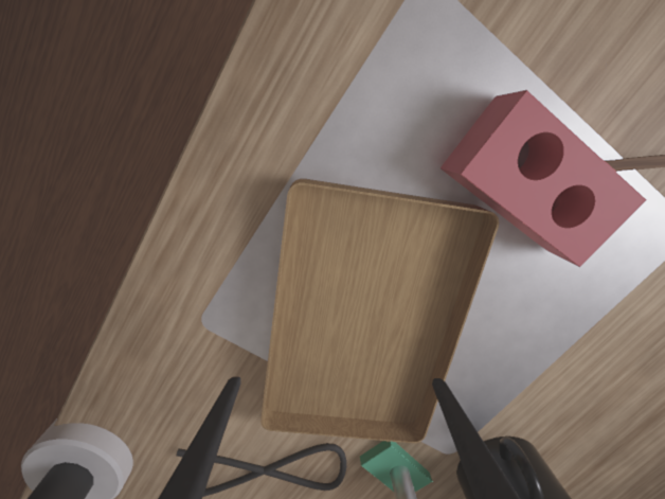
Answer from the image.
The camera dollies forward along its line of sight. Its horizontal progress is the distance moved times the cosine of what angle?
70 deg

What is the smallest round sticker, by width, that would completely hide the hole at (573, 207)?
2.9 cm

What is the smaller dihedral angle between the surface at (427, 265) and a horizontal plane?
0 deg

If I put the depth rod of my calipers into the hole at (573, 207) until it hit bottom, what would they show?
3.1 cm

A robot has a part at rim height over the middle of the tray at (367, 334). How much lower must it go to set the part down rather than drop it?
2.1 cm

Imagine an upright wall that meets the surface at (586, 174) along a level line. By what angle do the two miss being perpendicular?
0 deg

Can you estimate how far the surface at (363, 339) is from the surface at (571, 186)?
19.3 cm

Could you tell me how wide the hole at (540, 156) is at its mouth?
2.9 cm

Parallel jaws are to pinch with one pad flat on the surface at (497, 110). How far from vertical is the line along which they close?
90 deg

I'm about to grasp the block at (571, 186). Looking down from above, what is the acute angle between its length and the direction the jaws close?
34 deg

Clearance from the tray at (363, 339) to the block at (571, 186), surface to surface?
0.4 cm

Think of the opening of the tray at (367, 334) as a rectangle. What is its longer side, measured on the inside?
21.6 cm

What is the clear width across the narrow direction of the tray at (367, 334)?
14.7 cm

